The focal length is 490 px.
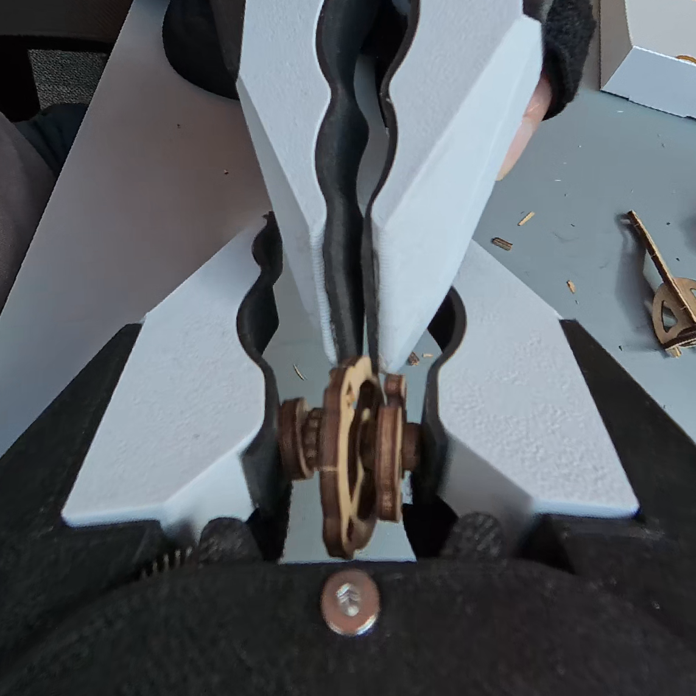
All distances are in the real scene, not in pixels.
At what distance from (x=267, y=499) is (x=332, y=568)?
1.10 inches

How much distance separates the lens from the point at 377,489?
3.21 inches

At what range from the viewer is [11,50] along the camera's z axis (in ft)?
1.264

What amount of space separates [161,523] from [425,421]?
3.9 cm

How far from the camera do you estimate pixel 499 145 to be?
0.080m

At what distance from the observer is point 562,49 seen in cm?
9.4

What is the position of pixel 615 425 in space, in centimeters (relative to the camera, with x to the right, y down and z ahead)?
(4.0, 1.1, 7.5)

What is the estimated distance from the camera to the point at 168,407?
80 millimetres

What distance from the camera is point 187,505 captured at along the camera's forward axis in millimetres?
69

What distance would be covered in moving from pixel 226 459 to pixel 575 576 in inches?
1.76

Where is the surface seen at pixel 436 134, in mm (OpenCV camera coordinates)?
(15, -36, 76)

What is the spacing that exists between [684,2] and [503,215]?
0.276 meters

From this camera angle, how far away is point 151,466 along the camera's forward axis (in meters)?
0.073

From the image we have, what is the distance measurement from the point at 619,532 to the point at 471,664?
26 millimetres

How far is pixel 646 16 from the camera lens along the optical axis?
1.026ft

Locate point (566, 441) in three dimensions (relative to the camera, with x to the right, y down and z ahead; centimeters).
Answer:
(3.2, 1.3, 7.4)

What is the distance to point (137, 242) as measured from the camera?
21.1cm
